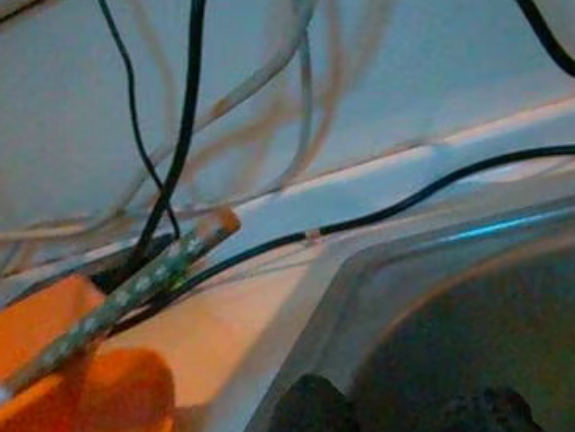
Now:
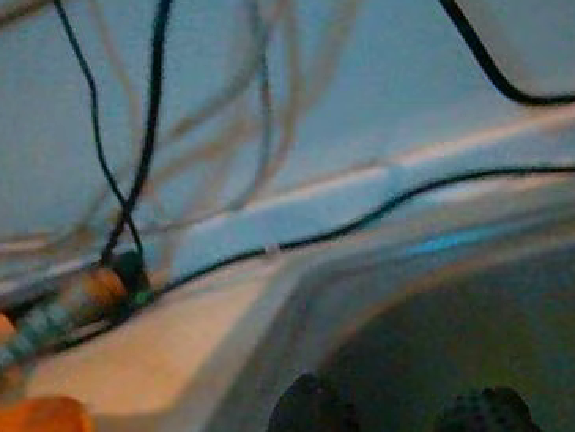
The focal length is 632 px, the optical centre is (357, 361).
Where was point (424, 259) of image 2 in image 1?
[472, 246]
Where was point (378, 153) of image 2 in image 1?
[424, 133]
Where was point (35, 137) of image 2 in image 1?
[72, 121]
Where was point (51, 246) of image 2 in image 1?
[88, 232]
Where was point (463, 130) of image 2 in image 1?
[513, 108]
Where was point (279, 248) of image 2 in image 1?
[320, 233]
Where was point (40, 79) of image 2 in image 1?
[76, 61]
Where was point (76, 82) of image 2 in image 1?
[112, 64]
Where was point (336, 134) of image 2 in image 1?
[378, 114]
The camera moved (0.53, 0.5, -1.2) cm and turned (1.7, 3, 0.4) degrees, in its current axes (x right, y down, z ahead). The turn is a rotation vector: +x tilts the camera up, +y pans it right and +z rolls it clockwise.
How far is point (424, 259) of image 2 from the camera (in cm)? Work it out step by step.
In image 1: (472, 246)
Lens distortion: small
Without the rotation = (472, 246) rotated by (-1.7, -3, -0.4) degrees = (437, 265)
Parallax in x = 437 - 424 = 13 px
Pixels from centre = 437 - 357 = 80 px
Depth = (focal length * move right - pixels from centre * move ahead) / parallax = (632 * 0.53 - 80 * (-1.2)) / 13 = (334.96 - (-96)) / 13 = 430.96 / 13 = 33.2 cm
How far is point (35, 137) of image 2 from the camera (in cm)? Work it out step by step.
In image 1: (72, 121)
Lens distortion: small
Without the rotation = (72, 121) rotated by (-1.7, -3, -0.4) degrees = (33, 139)
Parallax in x = 33 - 35 = -2 px, too small to triangulate
Estimated depth: about 43.8 cm
